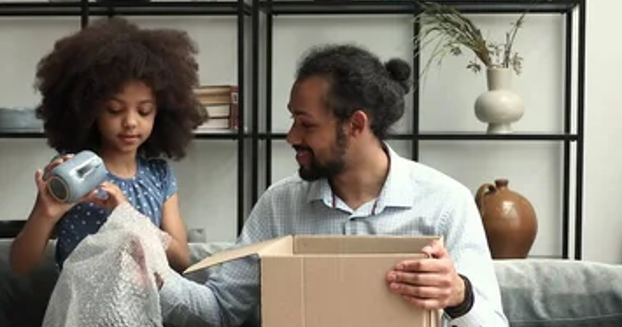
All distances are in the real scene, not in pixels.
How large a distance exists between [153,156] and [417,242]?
703 millimetres

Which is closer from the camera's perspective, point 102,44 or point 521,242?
point 102,44

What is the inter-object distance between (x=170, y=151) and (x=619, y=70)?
2584 mm

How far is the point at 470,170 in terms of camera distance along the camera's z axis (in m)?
4.81

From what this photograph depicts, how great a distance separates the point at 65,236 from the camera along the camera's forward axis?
2.44m

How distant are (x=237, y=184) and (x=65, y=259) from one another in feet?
7.92

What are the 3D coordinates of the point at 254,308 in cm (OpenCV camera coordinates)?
(-11, 28, 243)

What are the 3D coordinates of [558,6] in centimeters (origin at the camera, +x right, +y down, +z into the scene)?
(90, -57, 457)

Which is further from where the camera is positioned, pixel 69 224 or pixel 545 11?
pixel 545 11

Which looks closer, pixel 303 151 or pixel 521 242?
pixel 303 151

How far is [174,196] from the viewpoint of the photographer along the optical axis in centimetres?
261

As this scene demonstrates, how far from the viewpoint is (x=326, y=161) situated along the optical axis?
2.38m

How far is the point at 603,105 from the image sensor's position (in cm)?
474

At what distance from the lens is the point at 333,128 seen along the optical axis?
2390 mm

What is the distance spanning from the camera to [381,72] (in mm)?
2469

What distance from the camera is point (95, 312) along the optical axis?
217cm

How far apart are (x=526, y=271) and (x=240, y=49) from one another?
2.10 meters

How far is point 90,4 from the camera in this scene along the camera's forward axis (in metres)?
4.61

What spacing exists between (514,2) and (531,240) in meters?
0.86

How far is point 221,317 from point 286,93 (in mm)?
2586

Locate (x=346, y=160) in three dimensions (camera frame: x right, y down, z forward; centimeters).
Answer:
(7, -1, 240)
